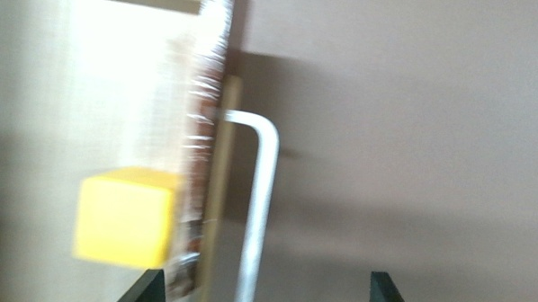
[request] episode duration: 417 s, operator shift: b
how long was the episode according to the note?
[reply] 417 s
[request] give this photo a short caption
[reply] blurry view of a metal handle and yellow block
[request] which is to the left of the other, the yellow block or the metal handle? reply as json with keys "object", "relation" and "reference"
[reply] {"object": "yellow block", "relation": "left of", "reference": "metal handle"}
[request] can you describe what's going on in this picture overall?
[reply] it's a blurry close-up with a plain grey-brown surface filling the right side and a curved metal handle near the middle. on the left there's a yellow block on a pale surface, beside a brown and tan edge. two dark gripper tips poke in at the bottom.
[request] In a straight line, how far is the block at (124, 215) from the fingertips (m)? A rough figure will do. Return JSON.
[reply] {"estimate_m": 0.10}
